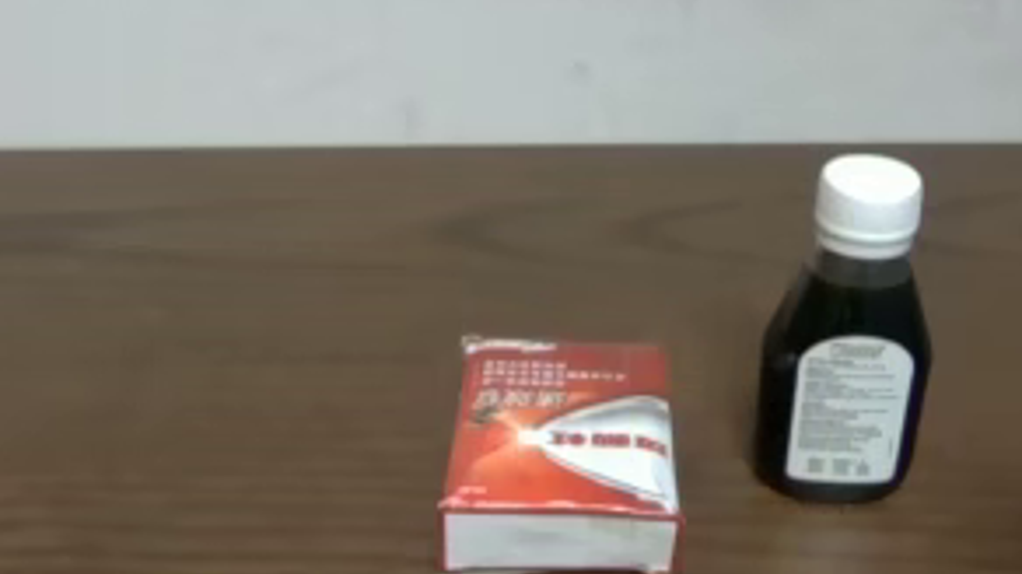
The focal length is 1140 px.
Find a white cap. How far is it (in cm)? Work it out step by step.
Location: (866, 183)
Edge pixels: (869, 155), (869, 257)
Apparent size = 257 - 155 = 102 px
Actual size ~ 3.0 cm
Distance = focal length * actual size / apparent size = 1140 * 3.0 / 102 = 33.5 cm
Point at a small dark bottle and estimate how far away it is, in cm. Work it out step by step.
Location: (845, 341)
Edge pixels: (822, 503), (879, 157)
Apparent size = sqrt((879 - 822)**2 + (503 - 157)**2) = 351 px
Actual size ~ 11.4 cm
Distance = focal length * actual size / apparent size = 1140 * 11.4 / 351 = 37.0 cm
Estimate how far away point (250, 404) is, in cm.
40.7
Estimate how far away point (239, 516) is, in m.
0.358
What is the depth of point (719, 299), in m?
0.481
